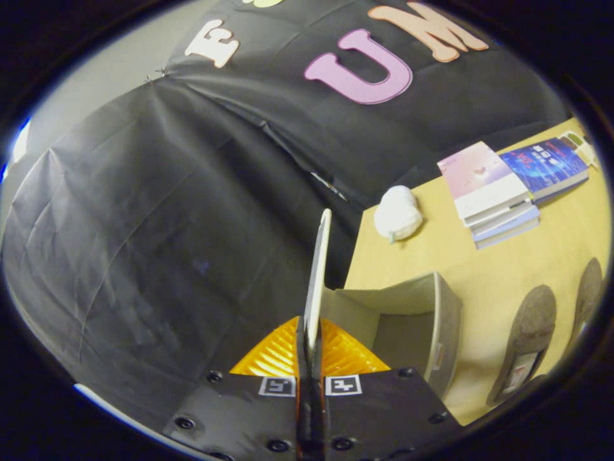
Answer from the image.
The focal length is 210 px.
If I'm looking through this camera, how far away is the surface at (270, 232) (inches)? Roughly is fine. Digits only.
26
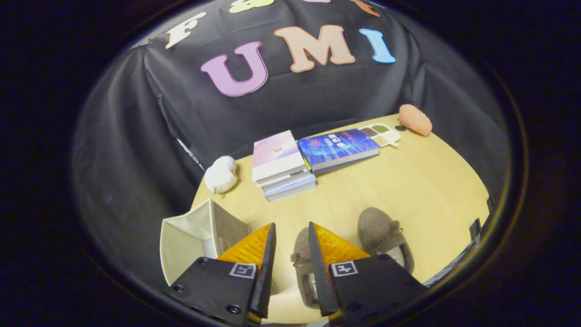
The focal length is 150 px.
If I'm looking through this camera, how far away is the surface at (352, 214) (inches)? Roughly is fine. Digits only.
14
